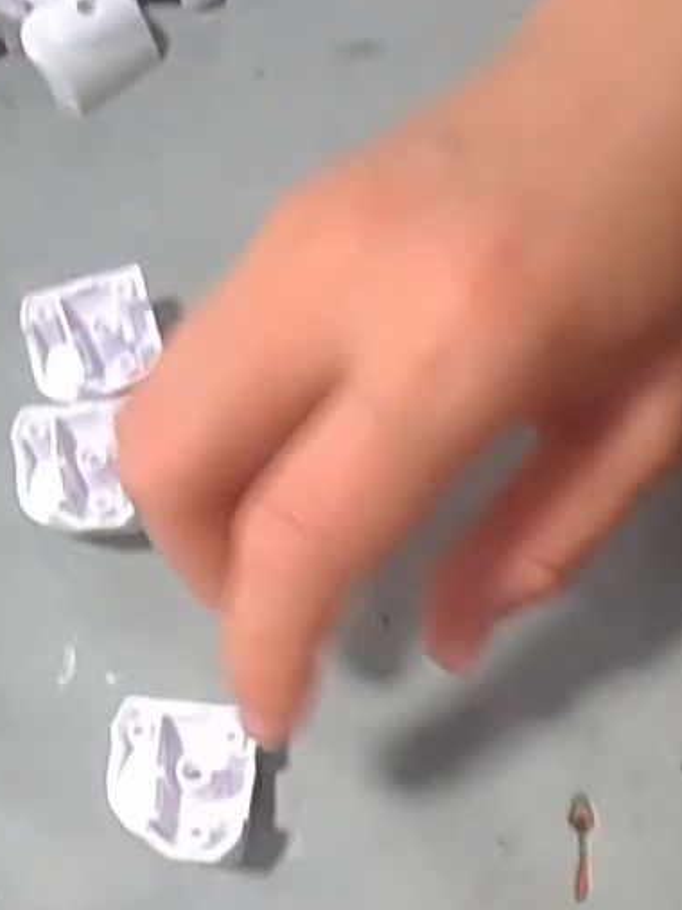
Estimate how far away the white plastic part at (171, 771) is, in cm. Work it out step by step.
Edges: (181, 701), (181, 863)
True size: about 3.4 cm
Size in pixels = 863 - 701 = 162 px
Focal length: about 1090 px
Depth = focal length * true size / size in pixels = 1090 * 3.4 / 162 = 22.9 cm
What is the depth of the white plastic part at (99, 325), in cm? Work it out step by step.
Edges: (27, 354), (158, 321)
True size: about 3.2 cm
Size in pixels = sqrt((158 - 27)^2 + (354 - 321)^2) = 135 px
Depth = focal length * true size / size in pixels = 1090 * 3.2 / 135 = 25.8 cm
